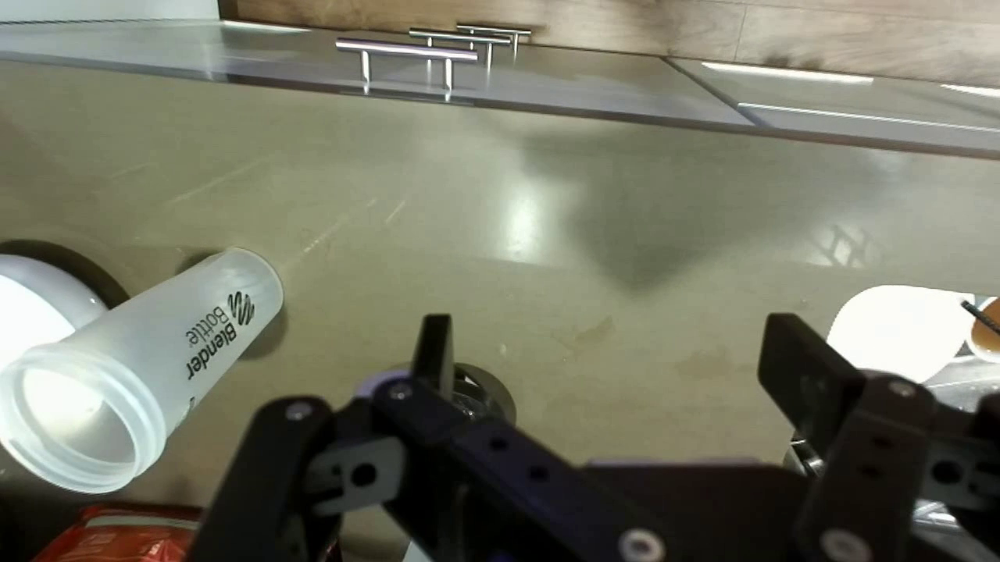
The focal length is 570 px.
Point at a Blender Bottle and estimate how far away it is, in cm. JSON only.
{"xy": [183, 335], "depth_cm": 36.4}
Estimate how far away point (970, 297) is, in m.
0.41
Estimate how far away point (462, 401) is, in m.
0.46
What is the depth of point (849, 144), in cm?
38.5
